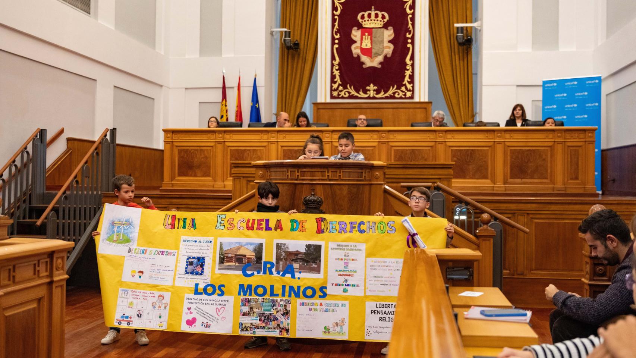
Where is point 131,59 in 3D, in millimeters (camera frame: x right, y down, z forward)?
(-3807, -2445, 10977)

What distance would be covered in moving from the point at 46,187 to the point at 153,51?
4.59 metres

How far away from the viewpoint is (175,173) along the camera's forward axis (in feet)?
28.0

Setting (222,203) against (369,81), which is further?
(369,81)

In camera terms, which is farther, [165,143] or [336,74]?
[336,74]

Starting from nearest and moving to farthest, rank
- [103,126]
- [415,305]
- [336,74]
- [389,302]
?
[415,305] < [389,302] < [103,126] < [336,74]

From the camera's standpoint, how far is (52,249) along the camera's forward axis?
119 inches

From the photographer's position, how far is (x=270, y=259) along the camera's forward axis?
4.02 m

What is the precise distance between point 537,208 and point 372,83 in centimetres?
577

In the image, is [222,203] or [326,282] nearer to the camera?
[326,282]

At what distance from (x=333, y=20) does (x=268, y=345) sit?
9257 mm

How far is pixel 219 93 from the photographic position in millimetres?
12523

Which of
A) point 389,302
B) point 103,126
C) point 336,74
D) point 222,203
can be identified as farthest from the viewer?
point 336,74

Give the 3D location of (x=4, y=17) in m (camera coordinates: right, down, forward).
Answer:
(-4.52, -2.33, 7.75)

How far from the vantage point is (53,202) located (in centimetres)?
648

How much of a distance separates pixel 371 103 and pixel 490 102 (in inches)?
115

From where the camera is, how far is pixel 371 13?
12031mm

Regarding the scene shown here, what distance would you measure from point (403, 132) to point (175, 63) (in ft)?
21.7

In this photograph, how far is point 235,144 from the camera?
8562 millimetres

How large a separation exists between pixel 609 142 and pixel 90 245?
9.54 meters

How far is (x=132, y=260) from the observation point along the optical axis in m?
4.12

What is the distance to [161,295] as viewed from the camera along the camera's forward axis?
4.05m

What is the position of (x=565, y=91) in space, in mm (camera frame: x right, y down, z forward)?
(4767, -1685, 10367)
